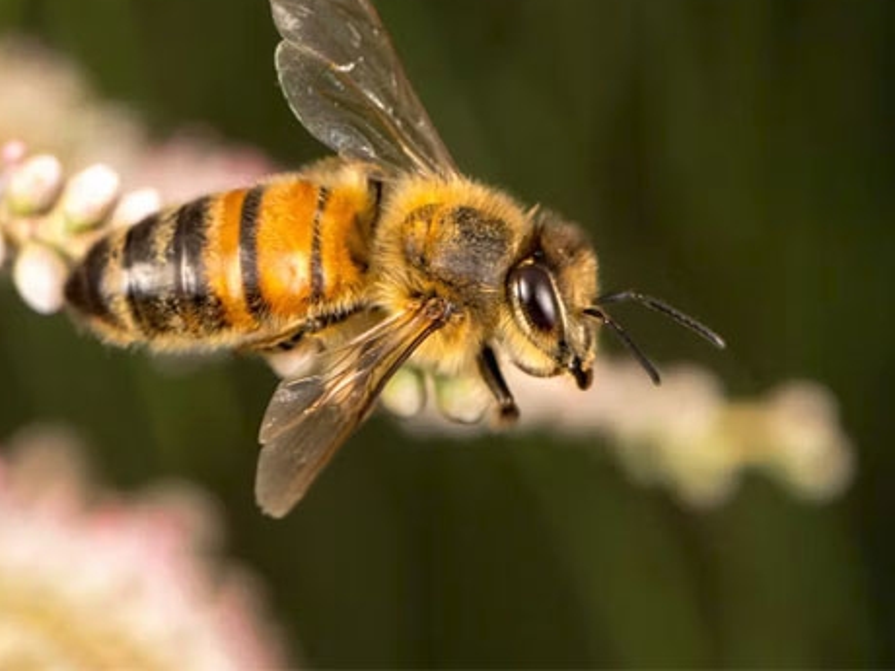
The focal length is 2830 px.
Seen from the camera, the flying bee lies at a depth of 7.2 centimeters.
